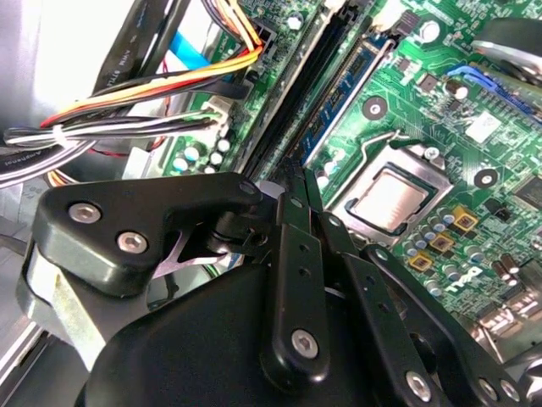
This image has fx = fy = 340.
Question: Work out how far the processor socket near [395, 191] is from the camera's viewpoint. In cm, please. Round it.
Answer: ~18 centimeters

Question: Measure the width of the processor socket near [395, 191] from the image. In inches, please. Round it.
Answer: ~2 inches

